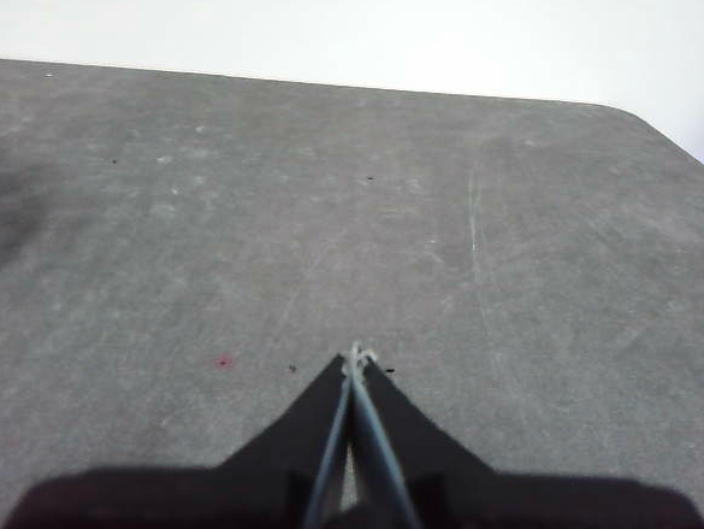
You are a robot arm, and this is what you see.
camera-to-point column 113, row 176 distance - 457 millimetres
depth reading for point column 120, row 98 - 617 millimetres
farther target (point column 45, row 10, point column 123, row 145) - Point column 45, row 10
